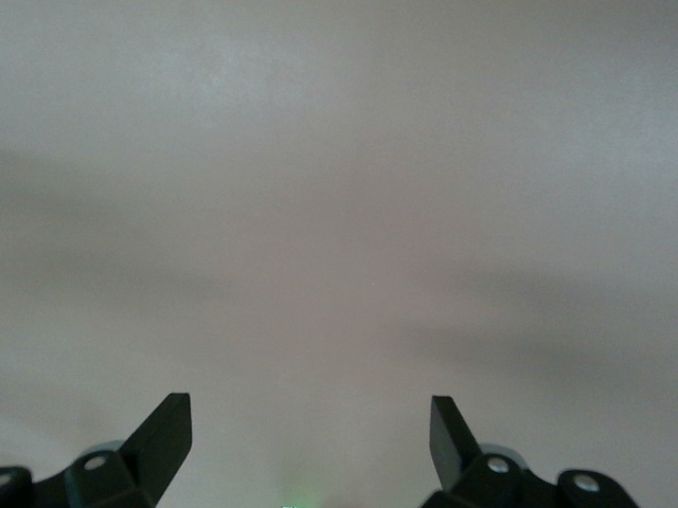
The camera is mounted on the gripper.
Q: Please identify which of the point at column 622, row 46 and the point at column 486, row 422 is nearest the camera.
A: point at column 622, row 46
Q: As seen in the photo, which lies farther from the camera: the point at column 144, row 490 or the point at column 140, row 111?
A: point at column 140, row 111
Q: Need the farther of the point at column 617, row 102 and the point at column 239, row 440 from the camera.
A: point at column 239, row 440
